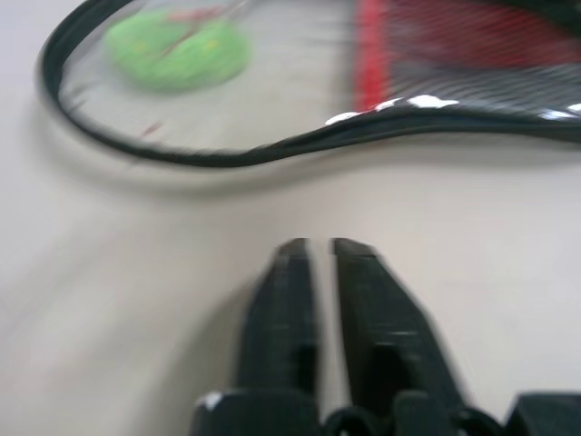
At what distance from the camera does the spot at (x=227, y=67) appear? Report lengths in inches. Roughly 7.0 inches from the viewpoint.
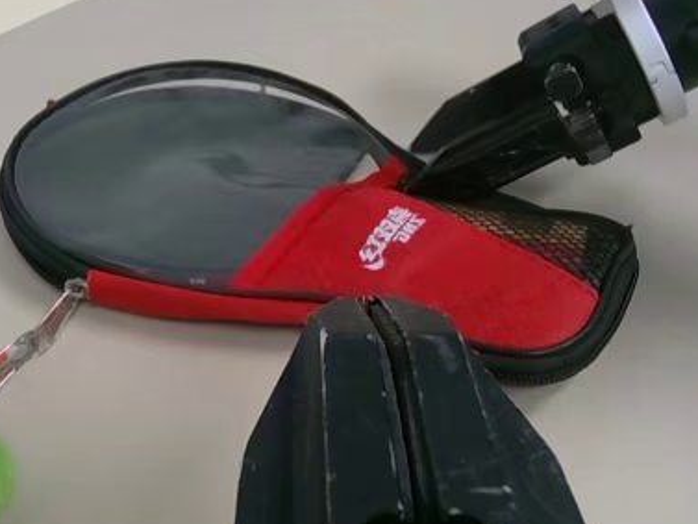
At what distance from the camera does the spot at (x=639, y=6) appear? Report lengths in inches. Roughly 10.7 inches from the viewpoint.
